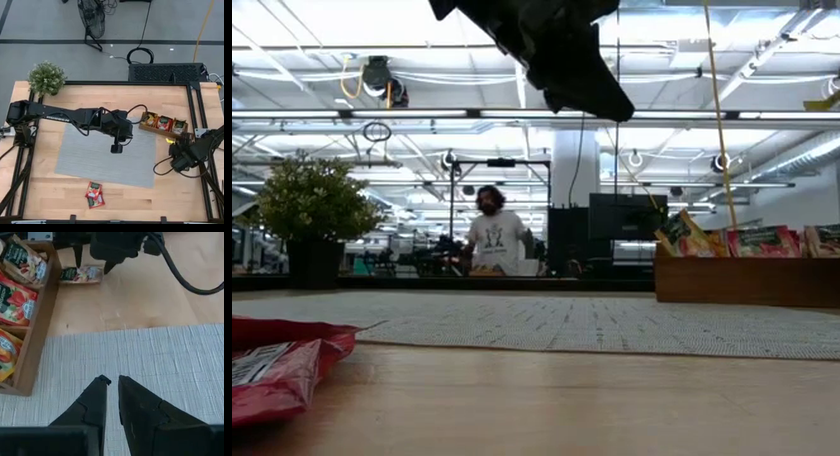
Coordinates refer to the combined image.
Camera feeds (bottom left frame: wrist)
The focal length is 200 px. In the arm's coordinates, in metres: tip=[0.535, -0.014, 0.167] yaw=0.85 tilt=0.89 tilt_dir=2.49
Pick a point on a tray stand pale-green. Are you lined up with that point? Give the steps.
Tray stand pale-green: pixel (164, 365)
Where the gripper would land if lowered vertically: (112, 427)
Offset right in the image ≈ 0.076 m
Offset up in the image ≈ 0.077 m
Image right, in the arm's axes = (cos(yaw), sin(yaw)) = (cos(0.85), sin(0.85)) = (0.660, 0.751)
Image up, in the arm's axes = (-sin(yaw), cos(yaw)) = (-0.751, 0.660)
Move = offset right × image right + offset up × image up = 0.076 × (0.660, 0.751) + 0.077 × (-0.751, 0.660) = (-0.008, 0.108) m
Goal = tip + move = (0.535, -0.014) + (-0.008, 0.108) = (0.527, 0.094) m
Length of the move = √((-0.008)² + 0.108²) = 0.108 m
Lined up (within 0.02 m)? 0.108 ≥ 0.02, so no
